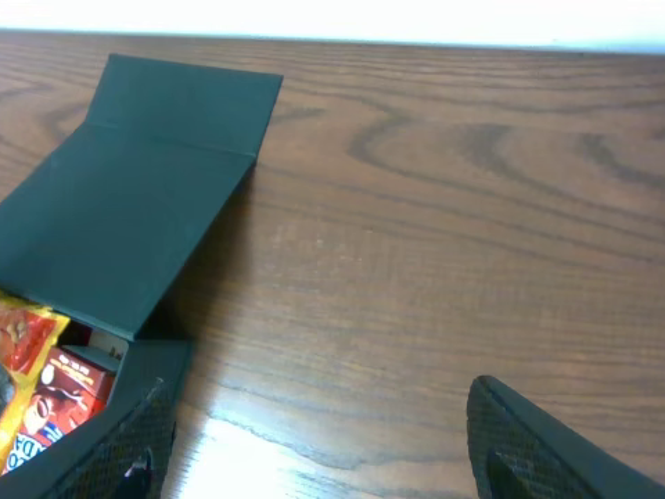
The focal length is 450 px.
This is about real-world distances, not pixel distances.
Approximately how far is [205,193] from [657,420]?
351 mm

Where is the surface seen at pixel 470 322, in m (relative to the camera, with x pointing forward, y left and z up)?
(0.323, -0.097, -0.051)

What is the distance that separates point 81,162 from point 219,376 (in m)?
0.236

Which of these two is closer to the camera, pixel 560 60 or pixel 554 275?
pixel 554 275

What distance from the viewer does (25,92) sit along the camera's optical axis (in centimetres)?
47.6

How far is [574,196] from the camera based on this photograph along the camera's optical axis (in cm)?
32.2

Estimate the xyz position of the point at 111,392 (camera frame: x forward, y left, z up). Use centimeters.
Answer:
(29.3, 14.8, -9.6)

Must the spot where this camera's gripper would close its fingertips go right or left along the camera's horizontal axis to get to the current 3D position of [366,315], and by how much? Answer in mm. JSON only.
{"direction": "right", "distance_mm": 30}

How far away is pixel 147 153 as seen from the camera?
40.3cm

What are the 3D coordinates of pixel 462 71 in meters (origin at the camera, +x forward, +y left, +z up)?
(0.360, -0.103, 0.141)

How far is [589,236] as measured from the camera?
31.5cm

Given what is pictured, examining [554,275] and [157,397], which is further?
[554,275]

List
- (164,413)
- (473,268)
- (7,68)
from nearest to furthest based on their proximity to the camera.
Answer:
1. (164,413)
2. (473,268)
3. (7,68)

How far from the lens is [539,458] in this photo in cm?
6.6

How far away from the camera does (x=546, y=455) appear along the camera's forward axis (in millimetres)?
66

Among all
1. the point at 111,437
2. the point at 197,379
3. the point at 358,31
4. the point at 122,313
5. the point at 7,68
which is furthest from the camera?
the point at 7,68

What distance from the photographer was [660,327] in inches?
11.61

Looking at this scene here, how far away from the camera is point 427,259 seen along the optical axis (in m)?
0.338

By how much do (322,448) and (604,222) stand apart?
0.255 metres

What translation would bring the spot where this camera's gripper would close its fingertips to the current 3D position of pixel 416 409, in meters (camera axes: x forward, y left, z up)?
(0.225, -0.063, -0.079)

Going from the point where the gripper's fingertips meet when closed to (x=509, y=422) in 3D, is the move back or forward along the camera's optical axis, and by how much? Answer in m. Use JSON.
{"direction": "back", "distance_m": 0.019}

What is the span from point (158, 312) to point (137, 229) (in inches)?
3.11

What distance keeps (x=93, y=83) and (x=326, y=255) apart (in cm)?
31.6

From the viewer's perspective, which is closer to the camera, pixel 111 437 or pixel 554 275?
pixel 111 437

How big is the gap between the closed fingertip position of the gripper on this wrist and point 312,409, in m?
0.258

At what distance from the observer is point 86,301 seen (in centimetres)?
31.3

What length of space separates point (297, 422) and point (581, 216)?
25.2cm
